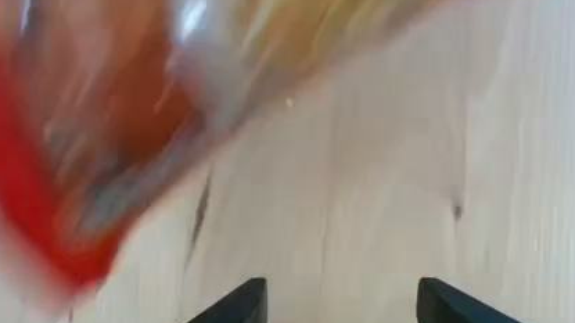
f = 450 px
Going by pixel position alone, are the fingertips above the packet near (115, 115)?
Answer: No.
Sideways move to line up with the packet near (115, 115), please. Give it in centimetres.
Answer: It's 7.6 cm to the left.
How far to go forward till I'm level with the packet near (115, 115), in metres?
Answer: The packet near (115, 115): 0.065 m.
